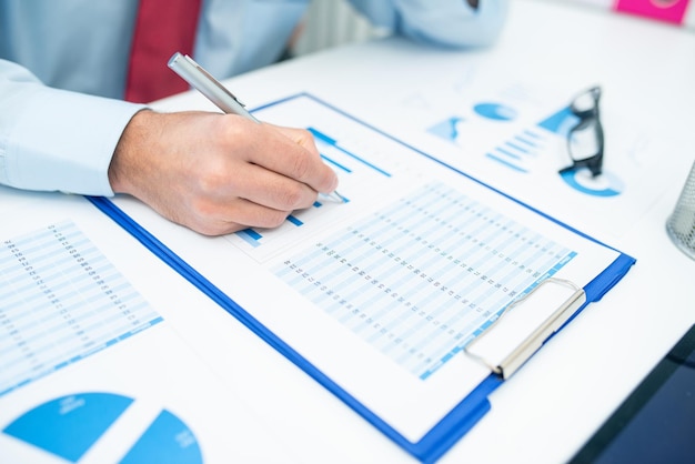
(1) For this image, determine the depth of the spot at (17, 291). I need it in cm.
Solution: The camera is 51.0 cm from the spot at (17, 291).
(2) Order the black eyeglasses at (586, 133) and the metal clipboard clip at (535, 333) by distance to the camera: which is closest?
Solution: the metal clipboard clip
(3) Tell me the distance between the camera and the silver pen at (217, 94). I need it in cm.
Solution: The depth is 56.0 cm.
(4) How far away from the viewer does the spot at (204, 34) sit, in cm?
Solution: 81.8 cm, roughly.
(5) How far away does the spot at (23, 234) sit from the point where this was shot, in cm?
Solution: Its depth is about 55.2 cm.
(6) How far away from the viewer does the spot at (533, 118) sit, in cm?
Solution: It's about 73.0 cm away.
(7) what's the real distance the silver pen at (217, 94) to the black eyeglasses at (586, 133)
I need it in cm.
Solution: Straight line: 30.9 cm.
